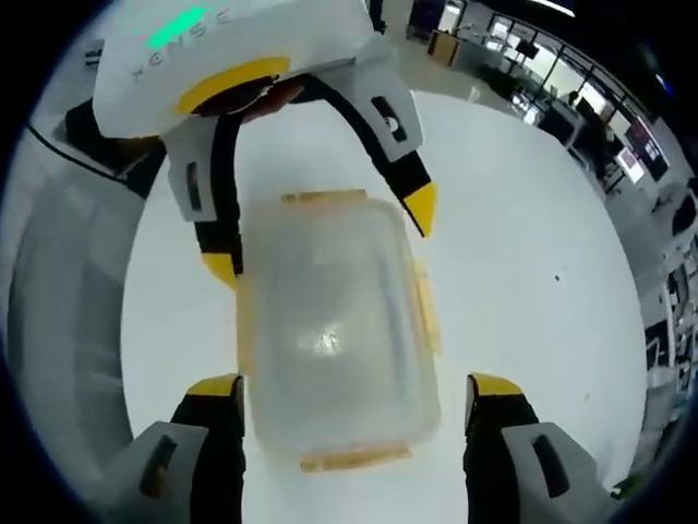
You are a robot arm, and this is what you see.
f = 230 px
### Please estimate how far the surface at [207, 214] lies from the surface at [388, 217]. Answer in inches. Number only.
7.4

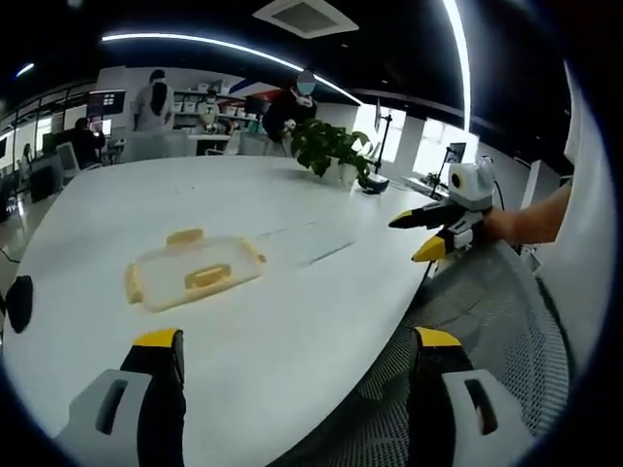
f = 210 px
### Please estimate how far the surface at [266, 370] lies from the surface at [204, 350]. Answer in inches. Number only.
2.5

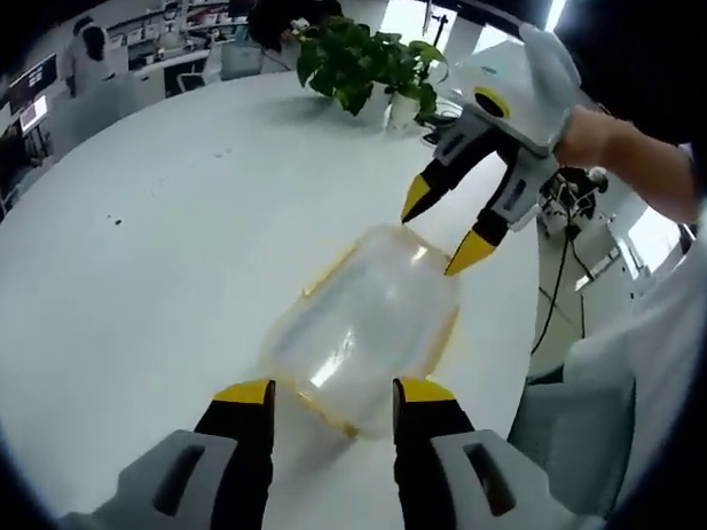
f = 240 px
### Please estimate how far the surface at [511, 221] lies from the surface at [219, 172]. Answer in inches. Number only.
15.7

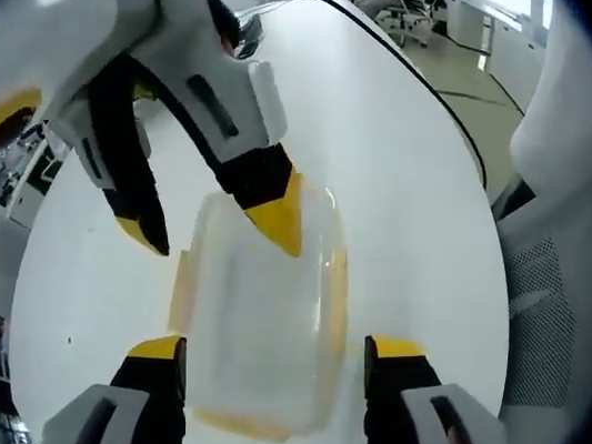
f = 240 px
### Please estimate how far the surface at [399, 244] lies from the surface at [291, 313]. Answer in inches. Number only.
4.7

